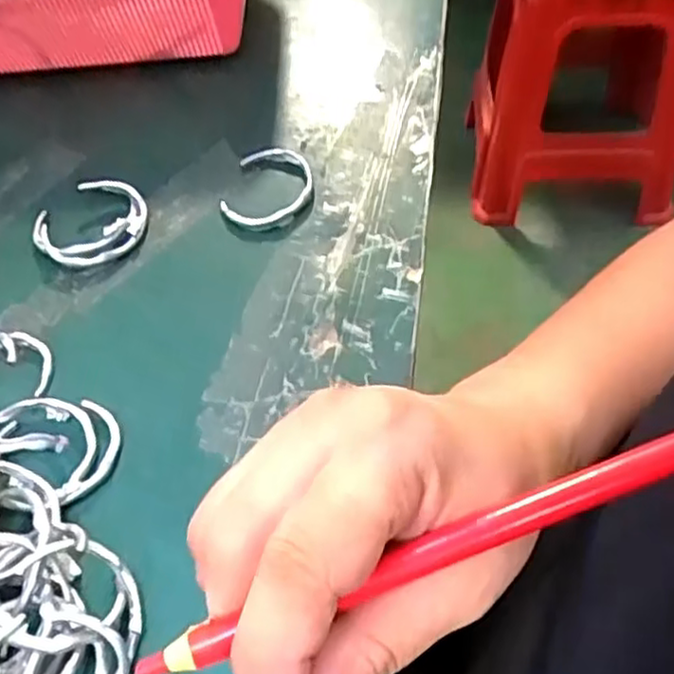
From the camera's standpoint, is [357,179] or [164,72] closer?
[357,179]

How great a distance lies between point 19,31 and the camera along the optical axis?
1.642ft

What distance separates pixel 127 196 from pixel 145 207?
0.051ft

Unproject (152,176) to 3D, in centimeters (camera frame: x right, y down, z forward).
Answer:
(-12.0, -10.4, 46.5)

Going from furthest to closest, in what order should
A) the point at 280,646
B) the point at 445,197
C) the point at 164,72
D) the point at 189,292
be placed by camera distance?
the point at 445,197 > the point at 164,72 > the point at 189,292 > the point at 280,646

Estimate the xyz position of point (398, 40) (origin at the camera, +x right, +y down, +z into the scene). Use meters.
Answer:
(0.047, -0.227, 0.545)

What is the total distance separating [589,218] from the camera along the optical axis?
4.308 ft

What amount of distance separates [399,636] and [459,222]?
1530mm

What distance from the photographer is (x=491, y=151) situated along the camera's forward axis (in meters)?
1.359

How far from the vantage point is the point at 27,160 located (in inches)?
19.37

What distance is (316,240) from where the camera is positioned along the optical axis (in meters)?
0.427

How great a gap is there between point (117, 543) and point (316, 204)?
0.228 meters

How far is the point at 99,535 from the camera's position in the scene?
1.067ft

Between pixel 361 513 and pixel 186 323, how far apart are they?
0.849ft

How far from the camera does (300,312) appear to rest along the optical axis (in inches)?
15.37

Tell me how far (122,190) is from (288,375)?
176 millimetres

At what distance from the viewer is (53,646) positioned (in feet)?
0.907

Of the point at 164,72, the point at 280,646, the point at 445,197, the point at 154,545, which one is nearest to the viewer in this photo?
the point at 280,646

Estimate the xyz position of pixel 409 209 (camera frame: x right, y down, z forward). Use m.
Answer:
(0.045, -0.078, 0.436)

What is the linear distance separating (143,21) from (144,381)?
10.69 inches

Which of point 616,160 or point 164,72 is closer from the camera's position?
point 164,72

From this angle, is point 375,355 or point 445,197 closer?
point 375,355

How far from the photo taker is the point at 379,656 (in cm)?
16.9
